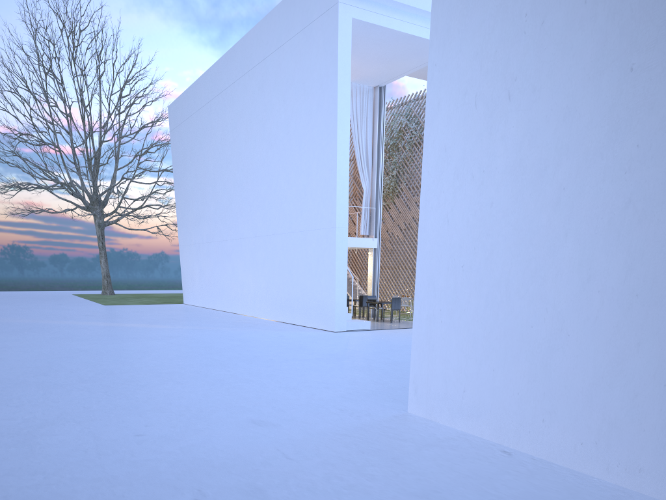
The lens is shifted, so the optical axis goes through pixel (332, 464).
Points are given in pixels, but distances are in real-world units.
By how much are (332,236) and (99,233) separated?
13.5 meters

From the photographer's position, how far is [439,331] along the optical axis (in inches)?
118

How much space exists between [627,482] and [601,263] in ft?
2.89

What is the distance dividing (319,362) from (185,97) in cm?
965

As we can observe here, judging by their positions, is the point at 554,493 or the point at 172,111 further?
the point at 172,111

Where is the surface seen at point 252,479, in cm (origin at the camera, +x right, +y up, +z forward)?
(-34, -6, 224)

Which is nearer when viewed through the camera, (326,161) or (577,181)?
(577,181)

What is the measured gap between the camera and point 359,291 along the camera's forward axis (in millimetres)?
12792

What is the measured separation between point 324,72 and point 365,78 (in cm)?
214

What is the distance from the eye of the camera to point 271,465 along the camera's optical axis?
7.89 feet

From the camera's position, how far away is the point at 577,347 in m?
2.28

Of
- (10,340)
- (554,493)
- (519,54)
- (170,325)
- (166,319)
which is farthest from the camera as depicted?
(166,319)

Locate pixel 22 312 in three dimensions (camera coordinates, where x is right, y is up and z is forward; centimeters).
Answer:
(-613, 301, 1057)

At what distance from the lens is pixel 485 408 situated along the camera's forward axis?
2788mm

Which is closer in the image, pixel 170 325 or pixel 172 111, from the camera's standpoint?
pixel 170 325

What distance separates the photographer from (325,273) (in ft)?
25.1

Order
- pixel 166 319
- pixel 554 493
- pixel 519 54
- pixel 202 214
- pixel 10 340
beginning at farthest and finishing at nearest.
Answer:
pixel 202 214 → pixel 166 319 → pixel 10 340 → pixel 519 54 → pixel 554 493

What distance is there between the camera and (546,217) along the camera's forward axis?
2.30 meters

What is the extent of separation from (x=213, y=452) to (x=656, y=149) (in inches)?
83.7

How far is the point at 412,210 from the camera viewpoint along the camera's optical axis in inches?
438

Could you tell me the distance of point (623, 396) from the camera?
7.03 ft

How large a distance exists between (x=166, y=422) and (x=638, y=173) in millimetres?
2495

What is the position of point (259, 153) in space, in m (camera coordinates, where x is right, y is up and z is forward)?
(-1.20, 5.12, 8.80)
